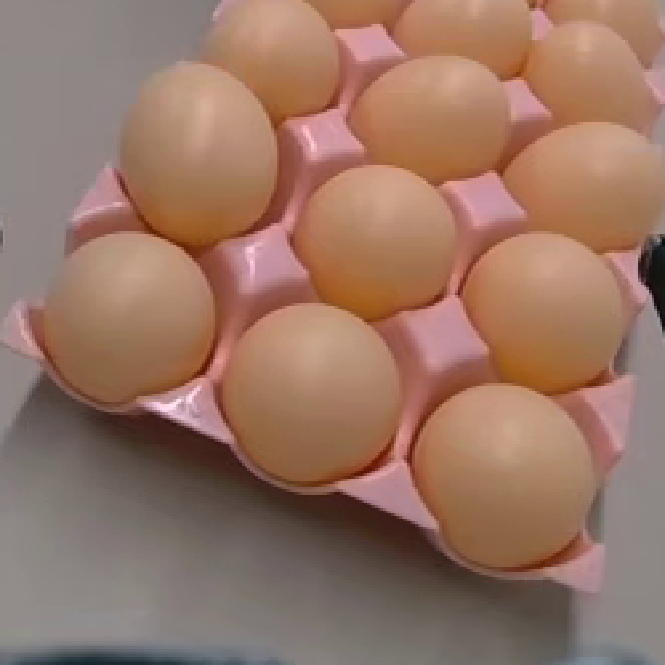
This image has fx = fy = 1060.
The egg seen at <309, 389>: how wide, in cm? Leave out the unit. 3.8
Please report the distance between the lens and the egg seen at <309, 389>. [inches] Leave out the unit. 8.7
